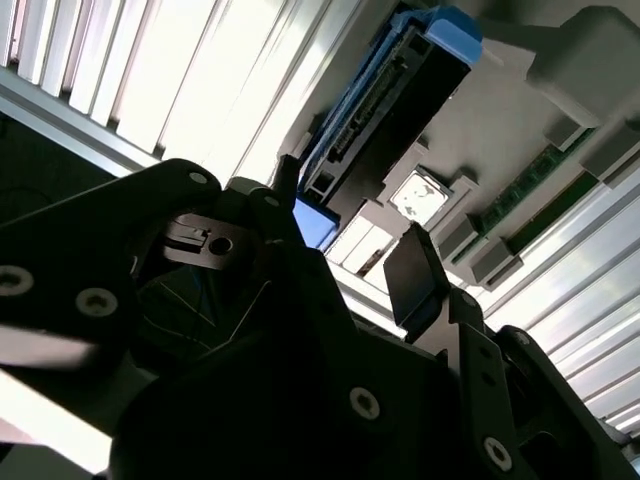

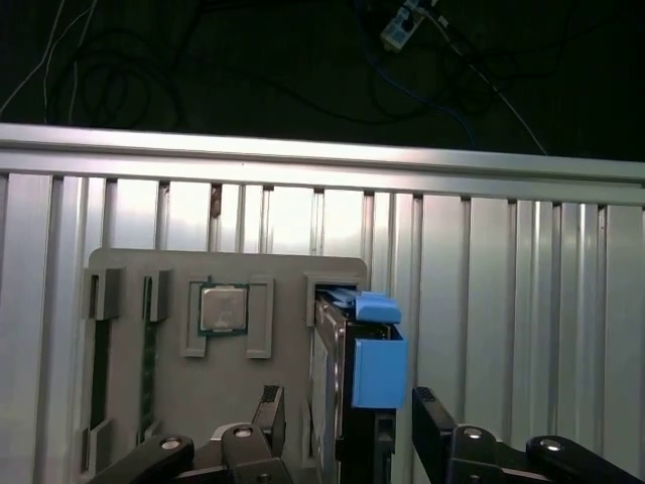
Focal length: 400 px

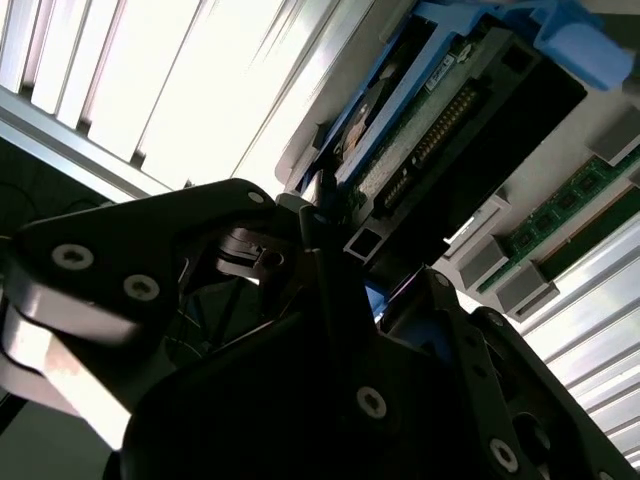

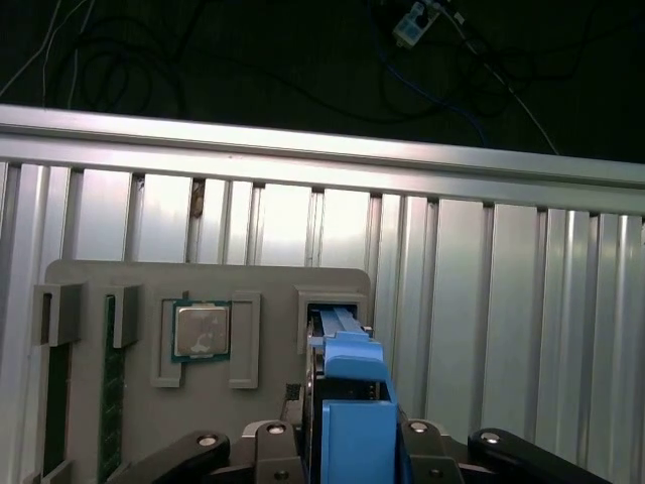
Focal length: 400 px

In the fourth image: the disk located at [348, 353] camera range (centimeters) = 13
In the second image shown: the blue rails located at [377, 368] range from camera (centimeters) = 15
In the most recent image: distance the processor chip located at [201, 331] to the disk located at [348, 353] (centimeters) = 14
